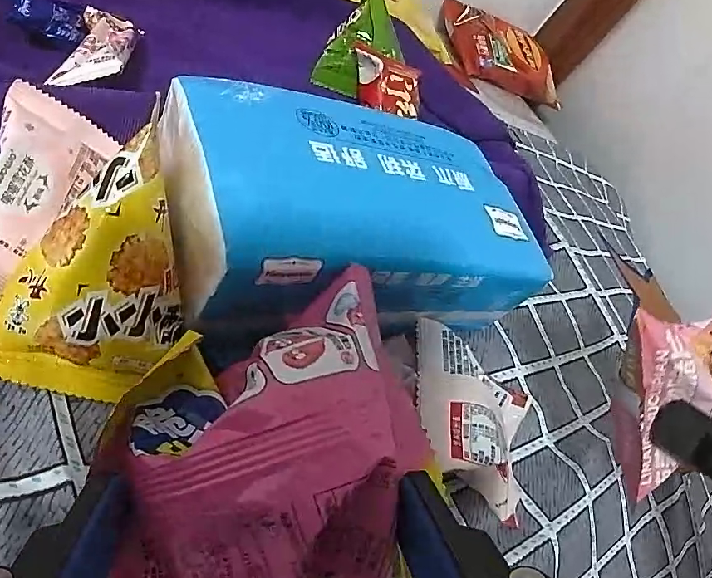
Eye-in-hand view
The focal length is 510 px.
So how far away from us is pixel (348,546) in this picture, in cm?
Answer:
About 9.9 cm
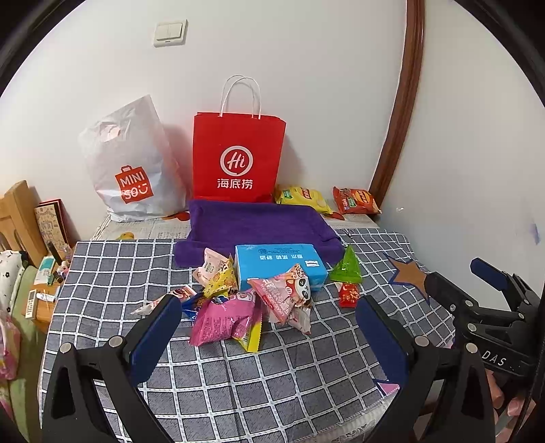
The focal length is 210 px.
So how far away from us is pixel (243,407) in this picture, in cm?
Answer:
About 19.9 cm
